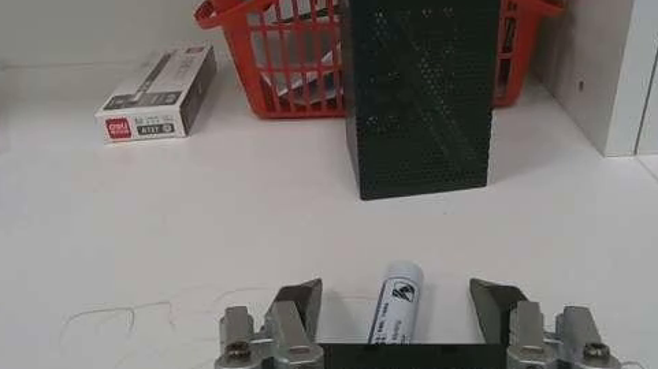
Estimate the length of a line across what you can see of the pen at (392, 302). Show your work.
True size ≈ 1.6 cm
Edges: (377, 299), (417, 309)
Size in the image = √((417 − 377)² + (309 − 299)²) = 41 px
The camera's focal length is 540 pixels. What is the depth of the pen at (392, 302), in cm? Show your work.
Depth = focal length × true size ÷ size in the image = 540 × 1.6 ÷ 41 = 21.1 cm
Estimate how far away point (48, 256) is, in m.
0.266
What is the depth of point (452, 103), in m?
0.271
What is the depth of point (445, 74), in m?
0.263
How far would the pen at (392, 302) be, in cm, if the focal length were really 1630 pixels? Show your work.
Depth = focal length × true size ÷ size in the image = 1630 × 1.6 ÷ 41 = 63.6 cm
